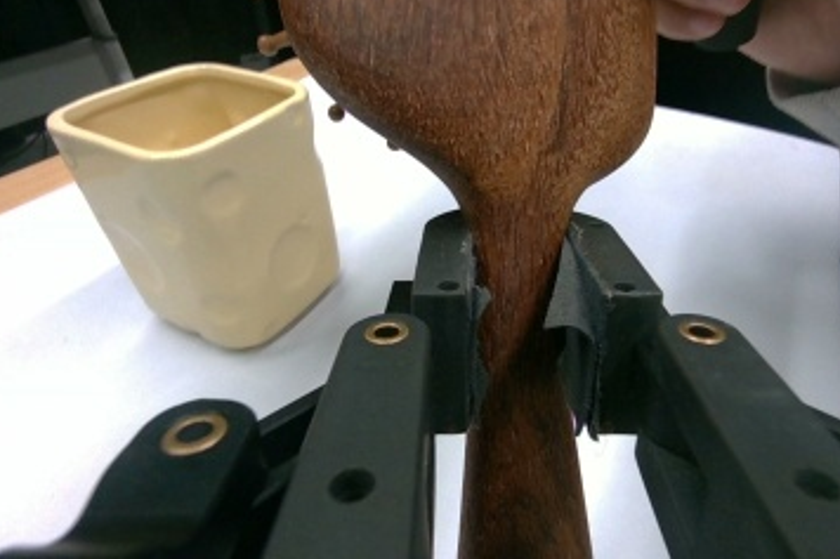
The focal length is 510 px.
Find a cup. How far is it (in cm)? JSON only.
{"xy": [230, 175], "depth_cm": 19.8}
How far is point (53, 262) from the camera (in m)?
0.306
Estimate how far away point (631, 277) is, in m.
0.083
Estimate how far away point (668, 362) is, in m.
0.072
